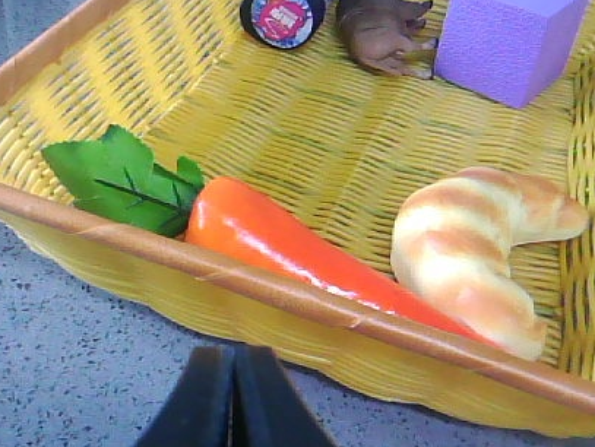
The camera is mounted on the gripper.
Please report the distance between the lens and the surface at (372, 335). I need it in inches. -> Its depth is about 8.5in.
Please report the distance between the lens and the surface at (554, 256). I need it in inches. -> Its depth is about 13.9in.
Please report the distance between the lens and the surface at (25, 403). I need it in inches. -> Its depth is about 10.3in.
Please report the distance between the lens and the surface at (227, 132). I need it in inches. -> Its depth is about 15.4in.
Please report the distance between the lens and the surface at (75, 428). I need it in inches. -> Its depth is about 10.1in.
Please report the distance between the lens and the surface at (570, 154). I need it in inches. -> Its depth is about 16.5in.
